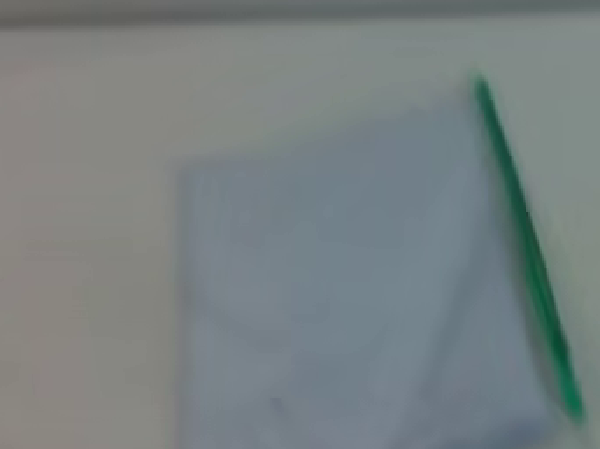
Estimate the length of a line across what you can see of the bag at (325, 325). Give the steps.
Actual size ≈ 18.6 cm
Opposite edges: (180, 366), (527, 269)
Size in the image = √((527 − 180)² + (366 − 269)²) = 360 px
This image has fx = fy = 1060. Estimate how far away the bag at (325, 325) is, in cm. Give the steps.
Depth = focal length × actual size / size in the image = 1060 × 18.6 / 360 = 54.8 cm
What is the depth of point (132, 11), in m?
0.69
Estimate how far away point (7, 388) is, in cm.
56.6
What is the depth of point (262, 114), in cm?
65.0
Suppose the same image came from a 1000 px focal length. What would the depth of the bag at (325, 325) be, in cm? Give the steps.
Depth = focal length × actual size / size in the image = 1000 × 18.6 / 360 = 51.7 cm
